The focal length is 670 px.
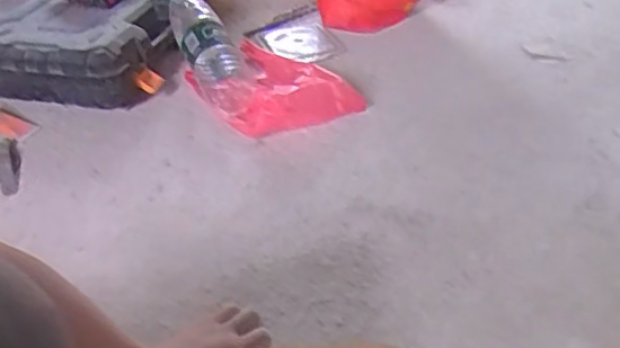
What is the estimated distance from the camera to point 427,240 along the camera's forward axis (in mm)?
900

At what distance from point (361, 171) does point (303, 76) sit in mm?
271

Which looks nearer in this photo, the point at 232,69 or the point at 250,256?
the point at 250,256

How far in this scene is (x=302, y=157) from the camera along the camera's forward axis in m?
1.061

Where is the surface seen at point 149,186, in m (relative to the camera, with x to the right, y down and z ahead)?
(-0.247, 0.019, 1.026)

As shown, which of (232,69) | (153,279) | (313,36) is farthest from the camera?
(313,36)

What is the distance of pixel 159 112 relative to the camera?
1.202 m

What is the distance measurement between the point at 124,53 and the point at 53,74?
0.427 ft

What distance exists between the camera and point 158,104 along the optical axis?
1.217 m

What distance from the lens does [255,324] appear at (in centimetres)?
72.9

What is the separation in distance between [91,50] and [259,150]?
35.4cm

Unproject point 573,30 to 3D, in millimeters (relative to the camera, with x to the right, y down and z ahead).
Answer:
(566, -308, 1458)

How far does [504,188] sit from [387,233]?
7.54 inches

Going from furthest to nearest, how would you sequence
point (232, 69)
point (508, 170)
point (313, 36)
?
point (313, 36), point (232, 69), point (508, 170)

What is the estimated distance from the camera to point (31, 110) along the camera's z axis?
1.204 m

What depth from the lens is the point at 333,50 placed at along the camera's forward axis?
4.417 feet

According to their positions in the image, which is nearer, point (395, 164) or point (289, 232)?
point (289, 232)

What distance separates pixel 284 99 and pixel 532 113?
1.365 ft

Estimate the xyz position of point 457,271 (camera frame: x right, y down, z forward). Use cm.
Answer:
(18.7, 12.4, 85.4)

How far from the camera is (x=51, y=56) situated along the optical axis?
115.1cm

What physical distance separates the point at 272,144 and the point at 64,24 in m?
0.514

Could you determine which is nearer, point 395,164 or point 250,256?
point 250,256

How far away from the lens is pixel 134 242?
931 mm
